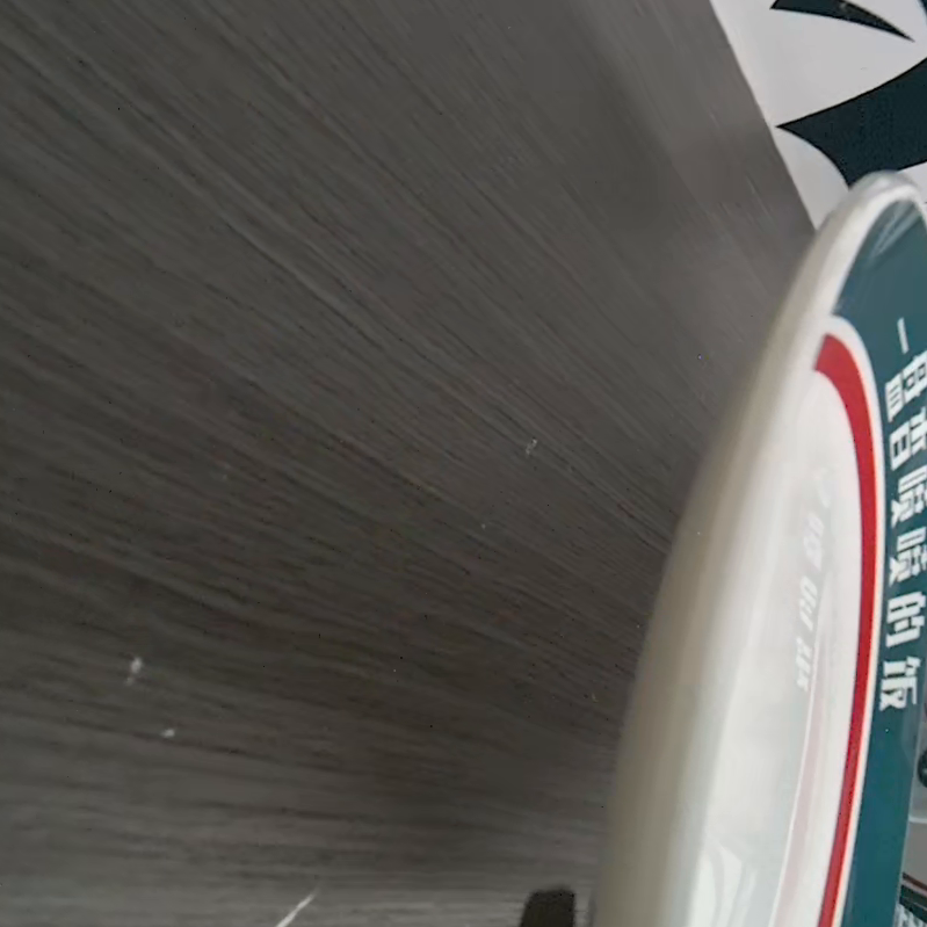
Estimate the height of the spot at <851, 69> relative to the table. Approximately 33mm
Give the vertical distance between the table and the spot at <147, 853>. Approximately 0mm
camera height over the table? Approximately 134mm
